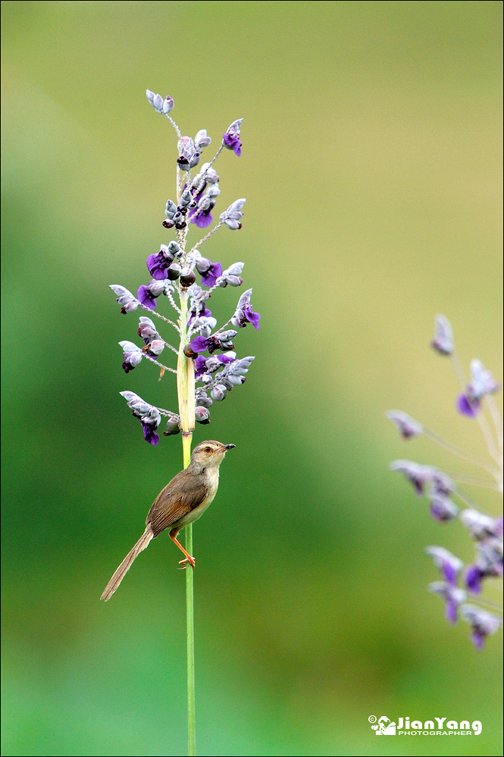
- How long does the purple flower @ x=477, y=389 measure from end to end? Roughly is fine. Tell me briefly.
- around 3 centimetres
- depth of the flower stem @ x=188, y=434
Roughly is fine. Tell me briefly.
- Roughly 65 centimetres.
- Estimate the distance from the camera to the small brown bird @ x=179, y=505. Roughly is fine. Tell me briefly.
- Roughly 67 centimetres.
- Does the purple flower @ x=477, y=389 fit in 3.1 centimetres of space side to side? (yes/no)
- Yes
